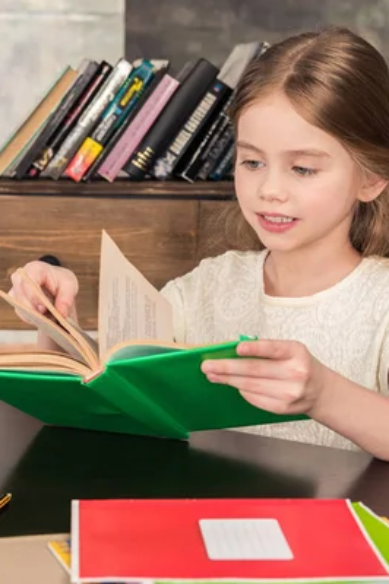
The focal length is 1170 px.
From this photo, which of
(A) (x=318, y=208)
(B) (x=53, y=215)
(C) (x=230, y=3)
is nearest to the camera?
(A) (x=318, y=208)

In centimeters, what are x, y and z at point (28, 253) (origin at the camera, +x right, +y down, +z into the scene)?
(-36, -8, 255)

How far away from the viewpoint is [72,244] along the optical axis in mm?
2554

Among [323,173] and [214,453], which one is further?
[323,173]

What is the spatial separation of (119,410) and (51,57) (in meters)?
2.77

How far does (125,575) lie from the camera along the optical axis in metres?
0.78

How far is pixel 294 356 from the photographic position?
109 cm

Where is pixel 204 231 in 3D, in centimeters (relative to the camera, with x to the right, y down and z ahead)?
(2, -13, 256)

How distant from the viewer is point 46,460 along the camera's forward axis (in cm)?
120

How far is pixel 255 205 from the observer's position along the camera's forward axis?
1515 mm

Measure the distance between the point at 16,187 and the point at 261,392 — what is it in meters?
1.63

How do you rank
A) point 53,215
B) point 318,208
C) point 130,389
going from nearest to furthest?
point 130,389 < point 318,208 < point 53,215

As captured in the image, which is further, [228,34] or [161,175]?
[228,34]

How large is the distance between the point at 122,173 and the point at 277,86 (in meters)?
1.15

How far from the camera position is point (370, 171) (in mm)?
1604

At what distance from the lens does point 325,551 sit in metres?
0.84

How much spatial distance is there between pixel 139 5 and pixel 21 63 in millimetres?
434

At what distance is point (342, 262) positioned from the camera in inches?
65.1

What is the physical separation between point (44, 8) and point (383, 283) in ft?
8.15

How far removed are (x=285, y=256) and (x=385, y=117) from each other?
239 mm

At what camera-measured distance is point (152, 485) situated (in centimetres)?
112

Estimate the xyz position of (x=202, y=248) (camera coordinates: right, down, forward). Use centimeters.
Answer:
(2, -10, 257)

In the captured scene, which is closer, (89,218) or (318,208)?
(318,208)
